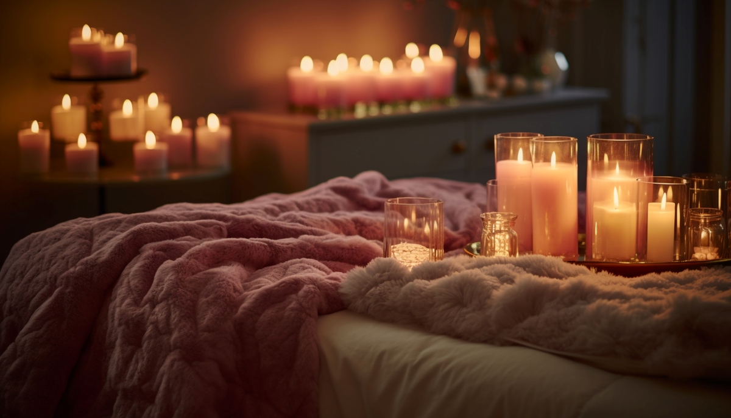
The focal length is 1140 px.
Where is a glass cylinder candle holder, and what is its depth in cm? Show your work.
Location: (614, 186)
Endpoints: (607, 259), (621, 134)
Span in pixels = √((621 − 607)² + (259 − 134)²) = 126 px
Physical span ≈ 19.2 cm
Depth = focal length × physical span / span in pixels = 1140 × 19.2 / 126 = 173.7 cm
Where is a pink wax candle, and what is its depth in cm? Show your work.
Location: (34, 149)
Endpoints: (34, 120), (34, 173)
Span in pixels = 173 − 120 = 53 px
Physical span ≈ 11.9 cm
Depth = focal length × physical span / span in pixels = 1140 × 11.9 / 53 = 256.0 cm
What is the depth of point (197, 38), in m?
3.014
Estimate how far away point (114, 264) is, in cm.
172.7
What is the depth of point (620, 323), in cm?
145.6
